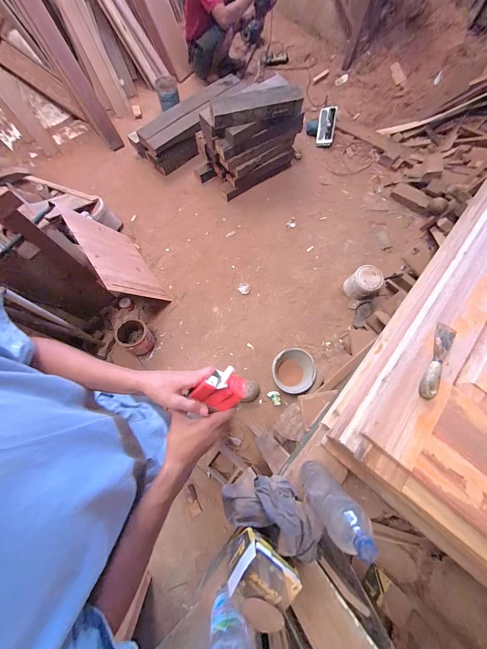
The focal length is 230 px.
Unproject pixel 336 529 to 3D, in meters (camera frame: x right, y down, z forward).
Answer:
(0.172, 0.380, 0.430)

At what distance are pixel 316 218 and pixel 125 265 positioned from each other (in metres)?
1.47

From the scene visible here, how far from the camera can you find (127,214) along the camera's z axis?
1854 millimetres

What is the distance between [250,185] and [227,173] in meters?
0.21

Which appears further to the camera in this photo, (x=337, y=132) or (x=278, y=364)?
(x=337, y=132)

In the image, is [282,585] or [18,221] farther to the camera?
[18,221]

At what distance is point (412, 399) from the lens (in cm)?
48.2

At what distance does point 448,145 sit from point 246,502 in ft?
9.58

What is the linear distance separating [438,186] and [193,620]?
10.102 ft

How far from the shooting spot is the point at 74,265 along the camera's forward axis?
1.15 metres

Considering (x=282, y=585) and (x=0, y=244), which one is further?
(x=0, y=244)

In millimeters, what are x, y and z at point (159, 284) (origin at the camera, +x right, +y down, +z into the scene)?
(-595, -286, 1639)

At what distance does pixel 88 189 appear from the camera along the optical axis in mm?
1934

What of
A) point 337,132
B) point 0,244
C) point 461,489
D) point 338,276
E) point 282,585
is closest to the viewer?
point 461,489

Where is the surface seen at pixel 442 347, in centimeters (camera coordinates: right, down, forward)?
(44.3, 5.0, 51.7)

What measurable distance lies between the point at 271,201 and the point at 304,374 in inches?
54.76

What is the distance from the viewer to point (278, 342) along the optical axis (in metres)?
1.57

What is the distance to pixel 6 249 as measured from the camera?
0.90 meters

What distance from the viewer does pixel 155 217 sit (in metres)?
1.86

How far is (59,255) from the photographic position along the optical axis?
106.2 centimetres

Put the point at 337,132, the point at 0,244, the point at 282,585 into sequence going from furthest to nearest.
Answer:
the point at 337,132 → the point at 0,244 → the point at 282,585

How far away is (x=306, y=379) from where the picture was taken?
138.8 centimetres

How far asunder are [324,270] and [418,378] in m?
1.38
